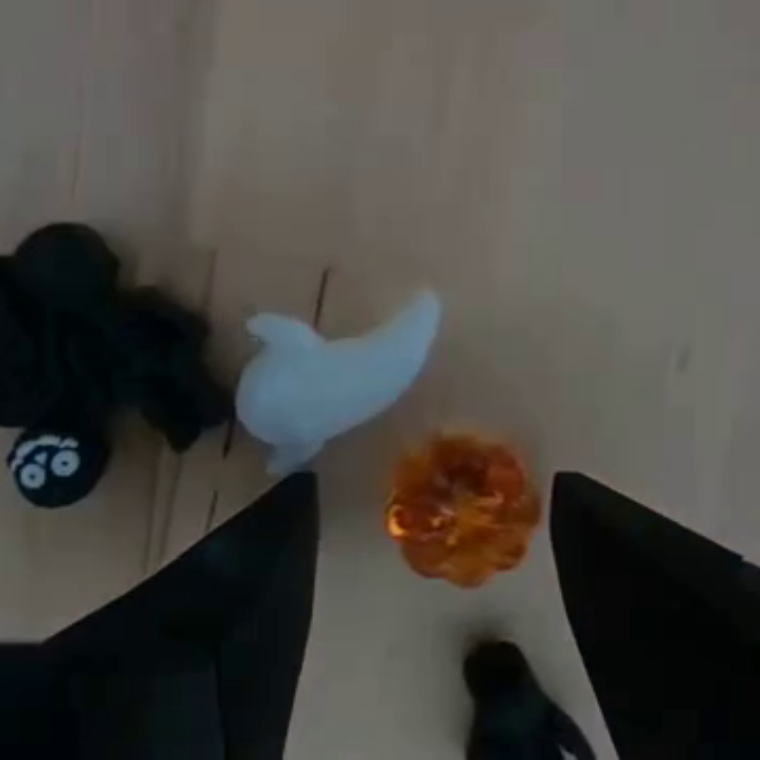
### If the camera pans steadily, which direction, left or right, makes the black spider drop out of view soonest?
Right.

### Suppose the white ghost and the black spider trade spots. Would the white ghost then be the one farther right in the image?
No.

